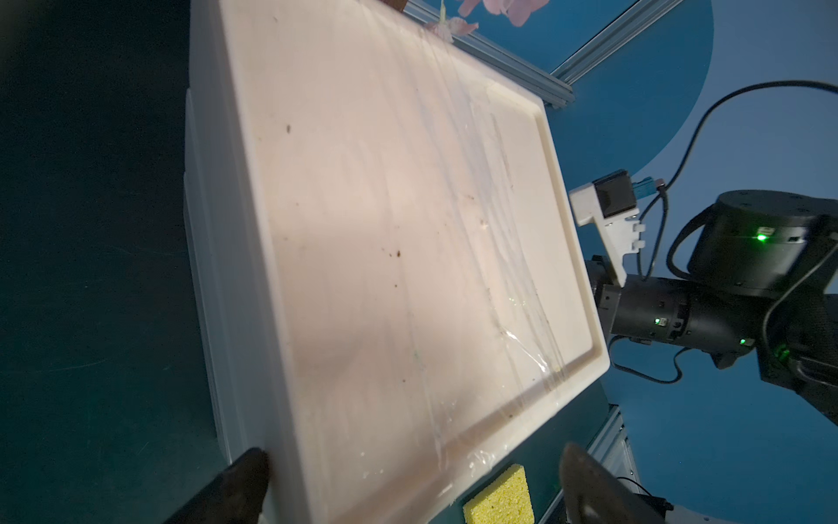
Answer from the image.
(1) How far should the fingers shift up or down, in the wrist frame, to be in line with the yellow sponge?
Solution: down by 33.6 cm
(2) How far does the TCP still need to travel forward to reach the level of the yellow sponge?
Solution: 16.0 cm
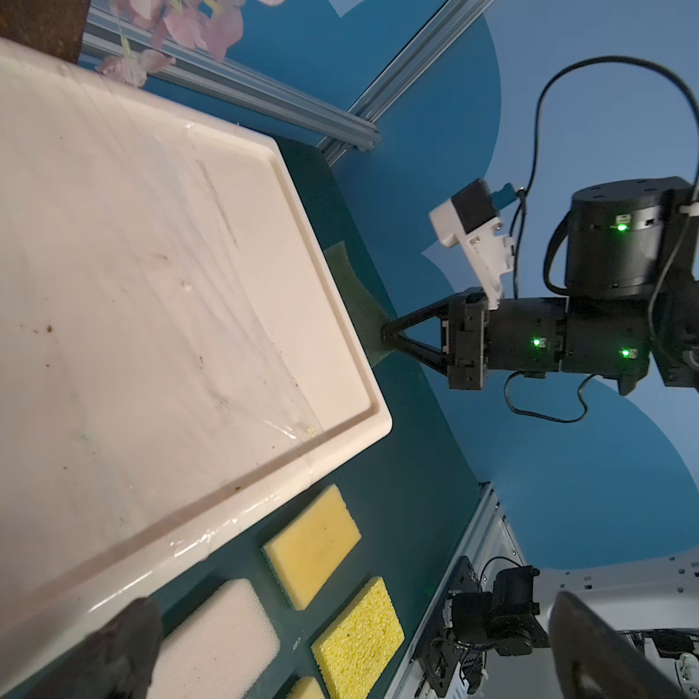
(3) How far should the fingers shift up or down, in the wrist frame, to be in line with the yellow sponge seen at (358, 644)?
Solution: down by 34.3 cm
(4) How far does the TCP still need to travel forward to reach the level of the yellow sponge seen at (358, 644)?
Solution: 19.1 cm
